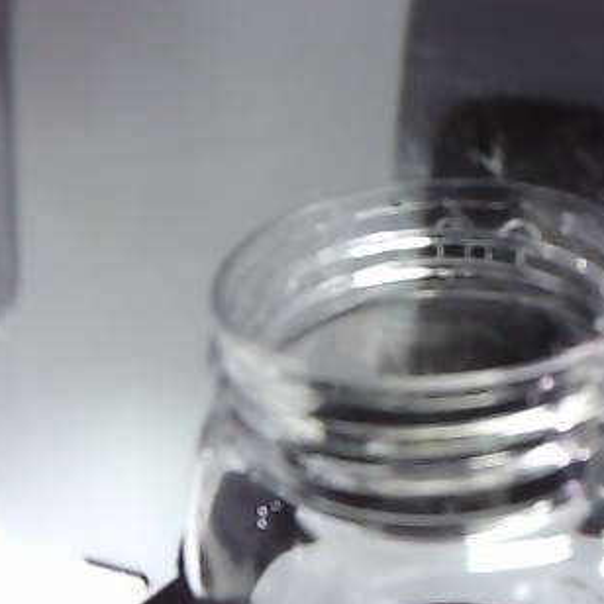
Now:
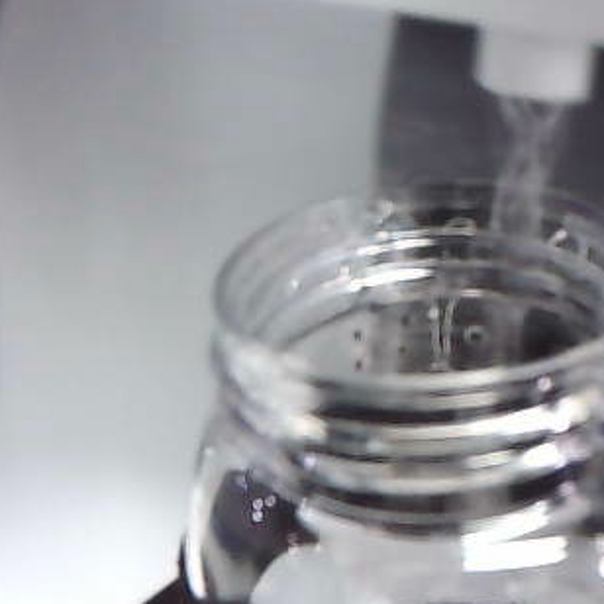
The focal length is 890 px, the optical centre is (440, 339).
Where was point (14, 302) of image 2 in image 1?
[34, 198]
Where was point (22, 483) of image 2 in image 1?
[28, 395]
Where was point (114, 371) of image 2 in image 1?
[132, 268]
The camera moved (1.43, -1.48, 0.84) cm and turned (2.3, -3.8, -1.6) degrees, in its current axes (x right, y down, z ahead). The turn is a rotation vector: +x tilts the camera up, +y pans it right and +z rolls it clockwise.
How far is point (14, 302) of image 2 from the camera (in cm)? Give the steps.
In image 1: (34, 198)
Lens distortion: small
Corrected for the turn = (34, 198) rotated by (-2.3, 3.8, 1.6) degrees = (109, 228)
Disparity in x = 109 - 14 = 95 px
Pixels from centre = 109 - 440 = -331 px
Depth = (focal length * move right - pixels from centre * move ahead) / disparity = (890 * 1.43 - (-331) * 0.84) / 95 = (1272.7 - (-278.04)) / 95 = 1550.74 / 95 = 16.3 cm
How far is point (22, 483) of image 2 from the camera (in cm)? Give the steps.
In image 1: (28, 395)
Lens distortion: small
Corrected for the turn = (28, 395) rotated by (-2.3, 3.8, 1.6) degrees = (95, 418)
Disparity in x = 95 - 22 = 73 px
Pixels from centre = 95 - 440 = -345 px
Depth = (focal length * move right - pixels from centre * move ahead) / disparity = (890 * 1.43 - (-345) * 0.84) / 73 = (1272.7 - (-289.8)) / 73 = 1562.5 / 73 = 21.4 cm
